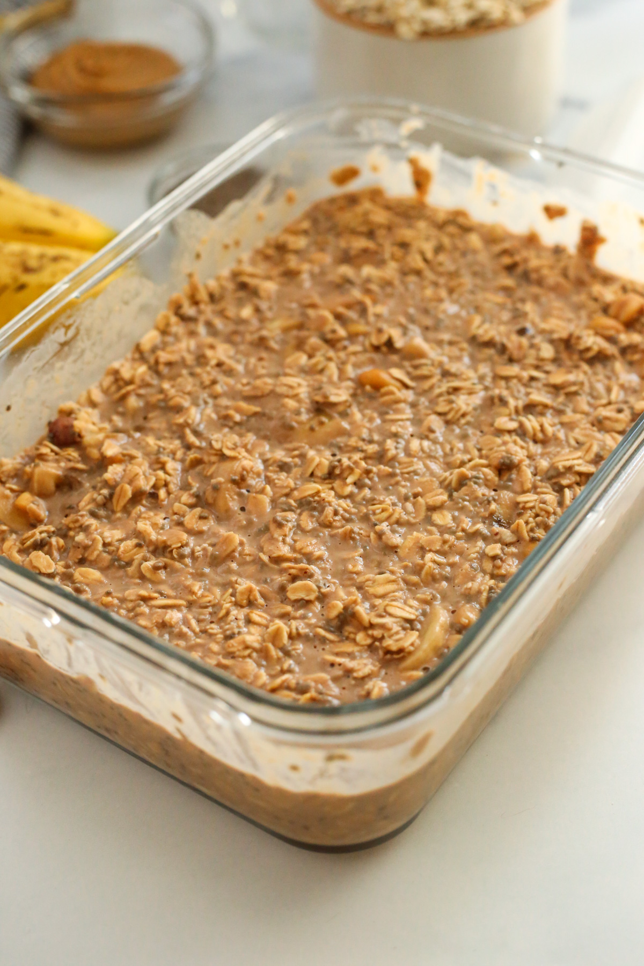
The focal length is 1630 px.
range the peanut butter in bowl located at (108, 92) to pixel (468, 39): 195 millimetres.
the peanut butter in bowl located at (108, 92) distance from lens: 862 millimetres.
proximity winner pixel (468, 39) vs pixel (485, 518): Pixel (485, 518).
